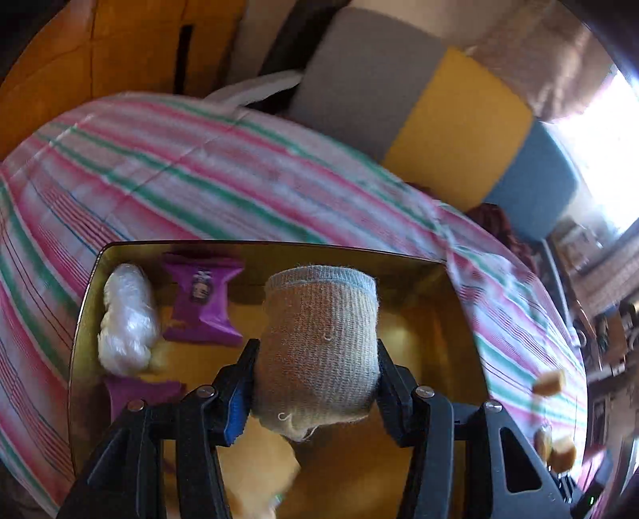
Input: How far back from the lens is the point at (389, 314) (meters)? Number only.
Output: 0.218
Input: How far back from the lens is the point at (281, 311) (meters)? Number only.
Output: 0.101
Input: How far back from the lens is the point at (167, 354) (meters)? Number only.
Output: 0.144
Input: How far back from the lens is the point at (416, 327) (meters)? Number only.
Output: 0.219
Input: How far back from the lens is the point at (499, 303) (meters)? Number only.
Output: 0.297
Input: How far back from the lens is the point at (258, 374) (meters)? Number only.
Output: 0.089
